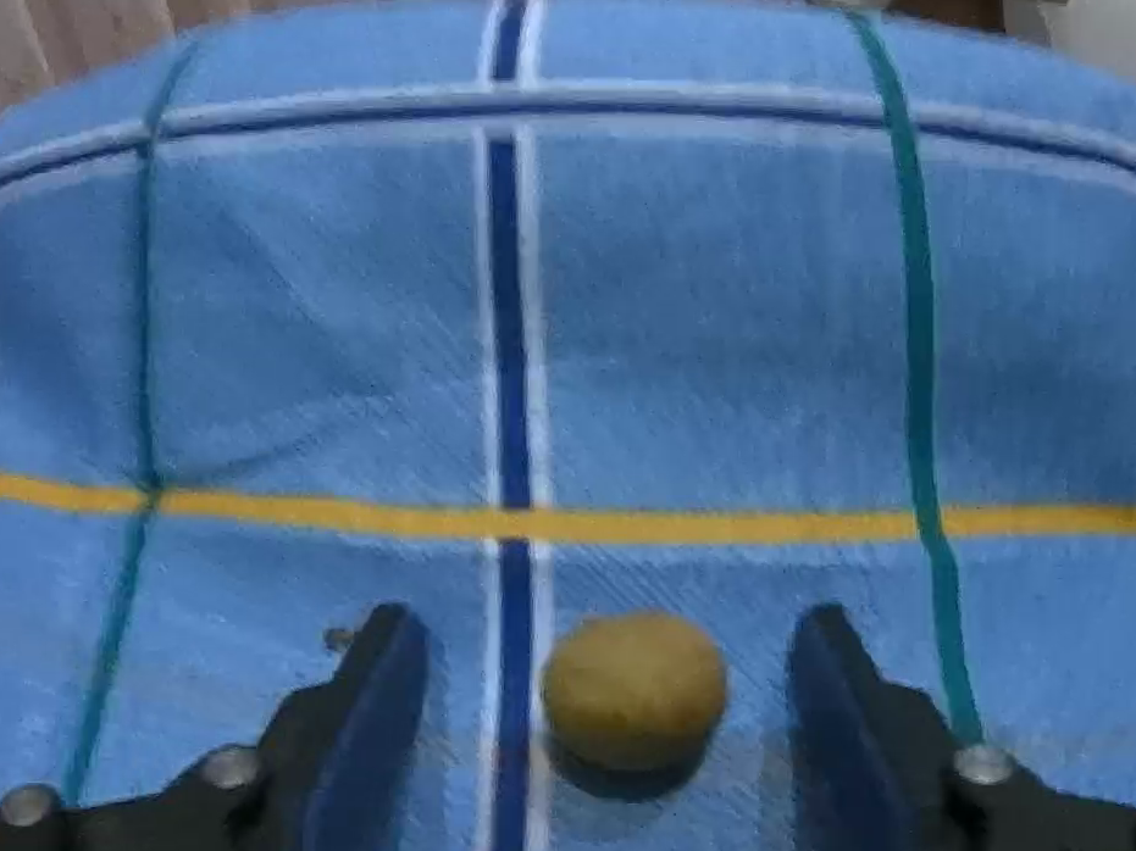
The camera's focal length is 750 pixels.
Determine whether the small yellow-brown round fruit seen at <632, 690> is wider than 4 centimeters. No
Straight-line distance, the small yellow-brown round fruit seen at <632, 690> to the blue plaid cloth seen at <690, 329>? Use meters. Roughly 0.066 meters
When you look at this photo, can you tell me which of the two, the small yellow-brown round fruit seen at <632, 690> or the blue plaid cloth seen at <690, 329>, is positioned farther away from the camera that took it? The blue plaid cloth
